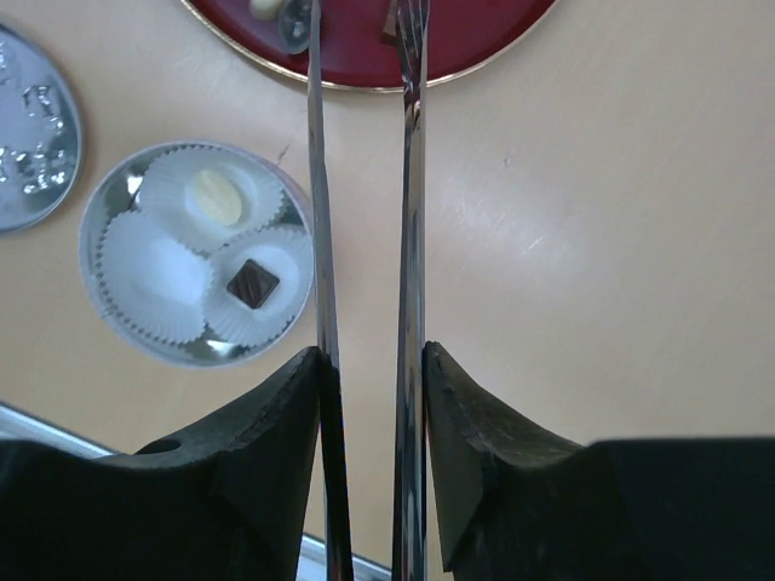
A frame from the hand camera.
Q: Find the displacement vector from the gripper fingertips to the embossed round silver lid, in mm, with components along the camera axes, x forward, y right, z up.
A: (158, -223, 136)
